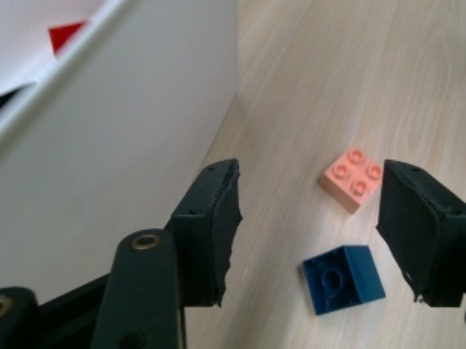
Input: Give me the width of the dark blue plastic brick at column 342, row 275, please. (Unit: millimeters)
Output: About 40 millimeters across.
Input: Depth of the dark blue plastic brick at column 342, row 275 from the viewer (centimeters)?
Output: 18.2 centimeters, roughly.
